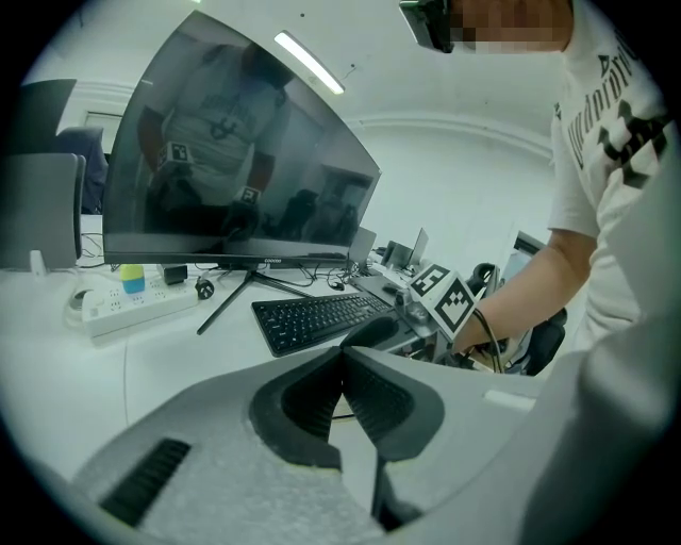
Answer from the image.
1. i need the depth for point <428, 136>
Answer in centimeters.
Looks like 190.5 cm.
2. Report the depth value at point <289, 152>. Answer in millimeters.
Its depth is about 256 mm.
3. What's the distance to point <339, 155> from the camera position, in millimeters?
Around 345 mm.
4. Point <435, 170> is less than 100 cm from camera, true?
Nope
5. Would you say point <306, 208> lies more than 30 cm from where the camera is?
Yep
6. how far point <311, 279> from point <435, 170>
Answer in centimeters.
It comes to 246.6 cm.
